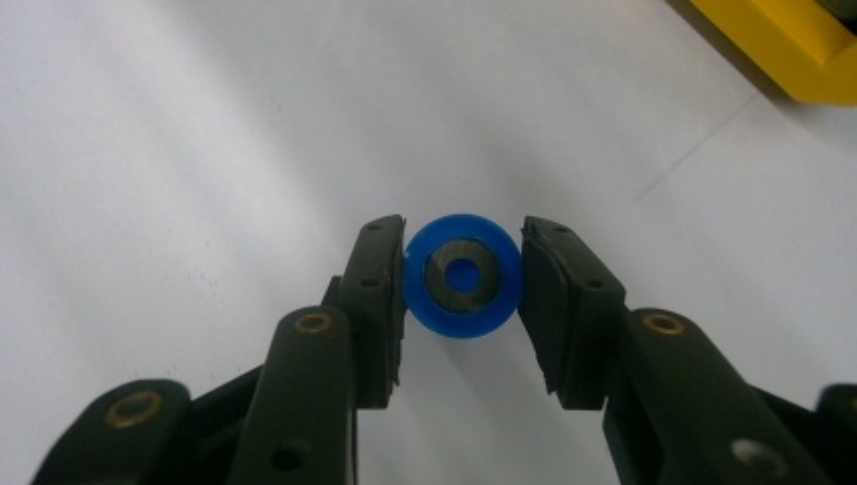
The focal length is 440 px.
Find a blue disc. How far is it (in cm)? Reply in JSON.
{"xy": [459, 324], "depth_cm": 8.8}
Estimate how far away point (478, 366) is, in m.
0.136
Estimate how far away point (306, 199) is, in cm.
14.5
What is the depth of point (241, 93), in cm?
15.2
